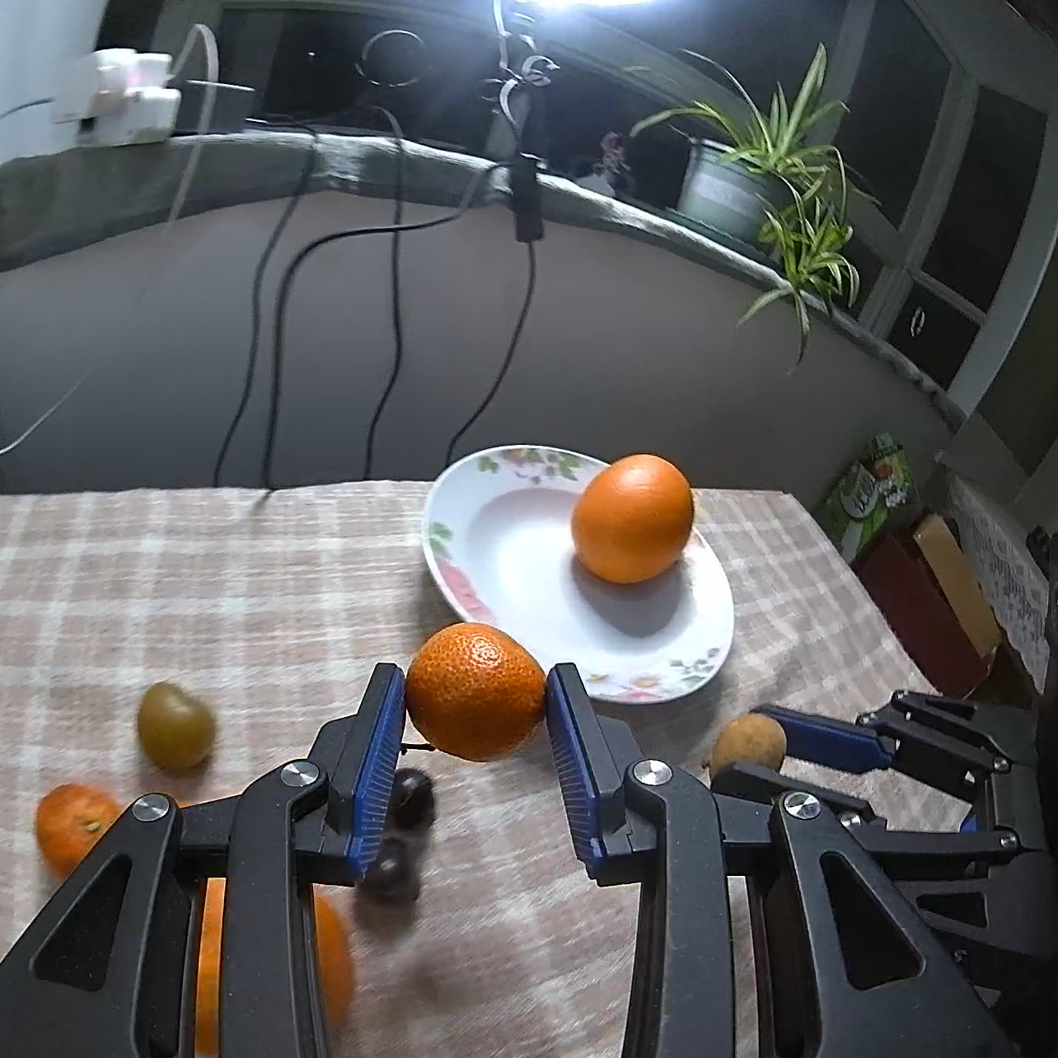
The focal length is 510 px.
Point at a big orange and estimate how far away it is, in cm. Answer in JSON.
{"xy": [634, 515], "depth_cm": 24.9}
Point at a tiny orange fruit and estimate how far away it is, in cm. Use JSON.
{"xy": [81, 805], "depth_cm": 11.3}
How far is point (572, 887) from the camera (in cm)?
16.6
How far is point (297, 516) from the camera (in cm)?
26.9
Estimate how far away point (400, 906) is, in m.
0.15
